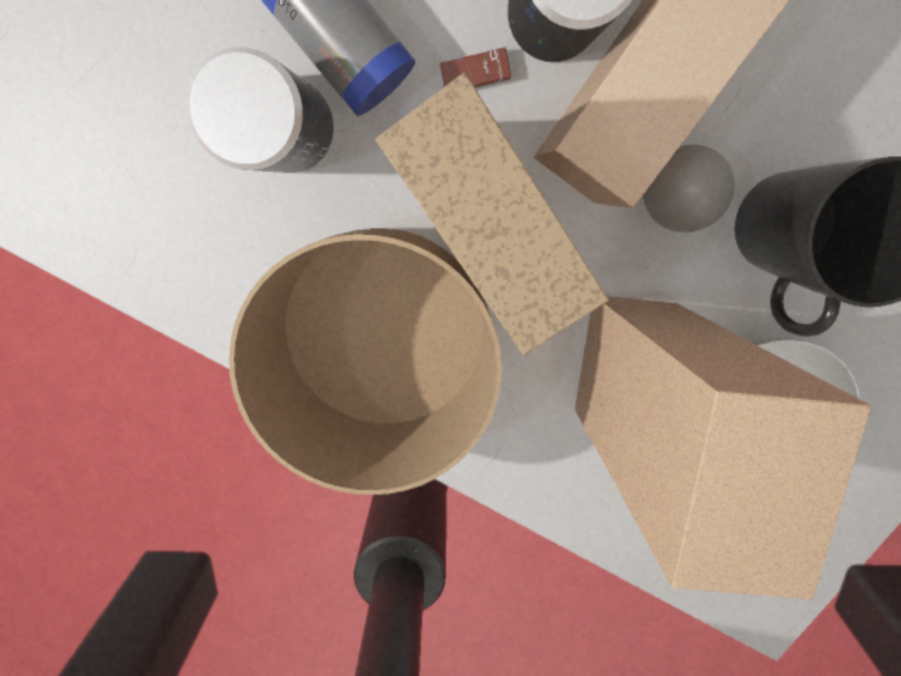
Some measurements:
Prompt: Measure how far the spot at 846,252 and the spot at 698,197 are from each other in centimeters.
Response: 14.8 centimeters

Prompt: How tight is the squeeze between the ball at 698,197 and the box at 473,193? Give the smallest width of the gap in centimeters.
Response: 8.5 centimeters

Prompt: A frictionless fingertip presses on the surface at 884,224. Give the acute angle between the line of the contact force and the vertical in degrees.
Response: 87°

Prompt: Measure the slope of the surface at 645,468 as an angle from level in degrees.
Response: 90°

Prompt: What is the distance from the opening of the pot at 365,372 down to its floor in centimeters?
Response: 11.4 centimeters

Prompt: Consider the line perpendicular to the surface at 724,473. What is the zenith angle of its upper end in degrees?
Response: 0°

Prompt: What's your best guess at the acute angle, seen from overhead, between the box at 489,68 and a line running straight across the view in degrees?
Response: 13°

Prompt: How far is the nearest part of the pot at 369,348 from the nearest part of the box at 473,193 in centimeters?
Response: 0.9 centimeters

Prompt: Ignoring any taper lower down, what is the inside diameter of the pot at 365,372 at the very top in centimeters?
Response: 18.3 centimeters

